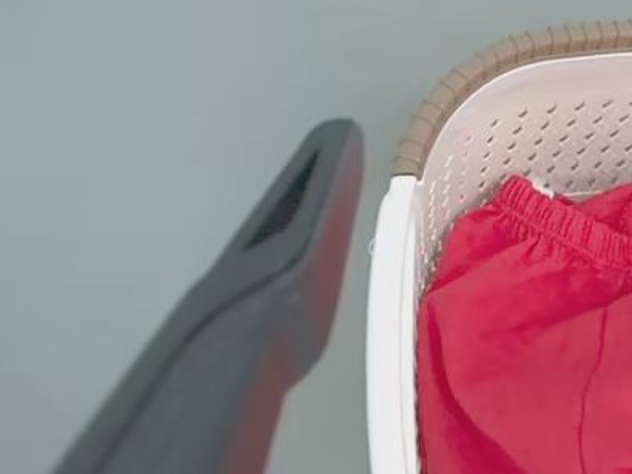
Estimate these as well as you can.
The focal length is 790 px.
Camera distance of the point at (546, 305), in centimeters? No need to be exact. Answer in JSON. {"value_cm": 32}
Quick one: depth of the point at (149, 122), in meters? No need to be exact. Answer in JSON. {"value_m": 0.41}
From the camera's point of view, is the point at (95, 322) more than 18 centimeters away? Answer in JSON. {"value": true}
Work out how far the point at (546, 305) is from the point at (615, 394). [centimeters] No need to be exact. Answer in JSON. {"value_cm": 5}
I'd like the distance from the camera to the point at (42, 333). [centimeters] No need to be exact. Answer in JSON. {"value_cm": 38}
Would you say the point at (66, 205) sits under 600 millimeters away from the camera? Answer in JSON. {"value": true}
